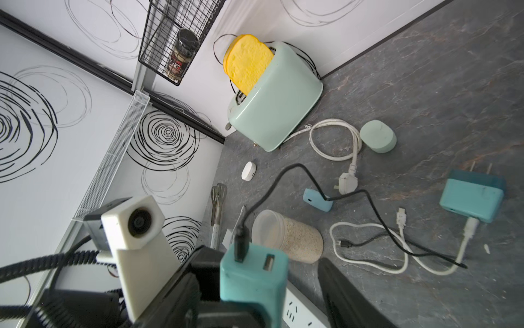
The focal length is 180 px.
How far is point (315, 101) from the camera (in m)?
0.500
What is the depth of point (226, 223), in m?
0.604
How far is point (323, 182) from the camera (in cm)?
40.6
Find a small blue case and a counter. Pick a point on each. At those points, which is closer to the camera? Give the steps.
Small blue case: at (317, 200), depth ≈ 37.8 cm
Counter: at (425, 85), depth ≈ 33.9 cm
Compare the depths: 33.9 < 37.8
Closer: counter
